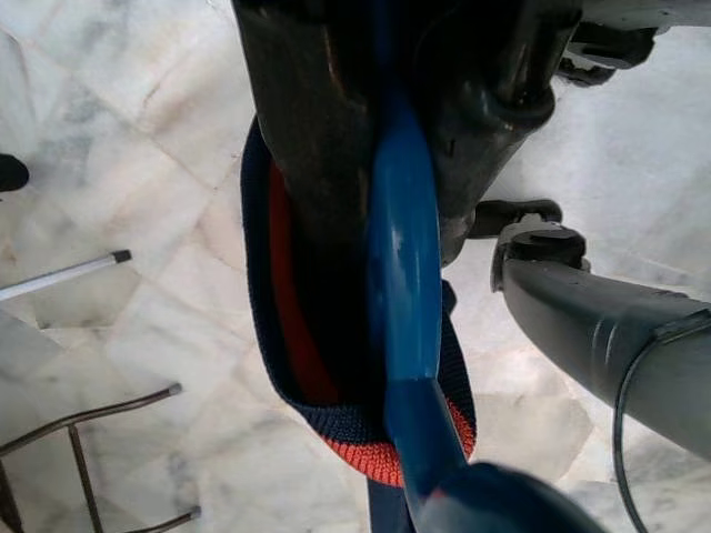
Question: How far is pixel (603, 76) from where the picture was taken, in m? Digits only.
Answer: 0.67

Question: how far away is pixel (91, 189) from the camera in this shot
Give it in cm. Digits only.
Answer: 92

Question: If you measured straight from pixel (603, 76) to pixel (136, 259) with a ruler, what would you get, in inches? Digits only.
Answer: 37

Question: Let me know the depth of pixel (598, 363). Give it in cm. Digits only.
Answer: 29

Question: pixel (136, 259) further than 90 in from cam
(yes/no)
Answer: No.

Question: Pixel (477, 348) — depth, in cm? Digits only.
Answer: 91

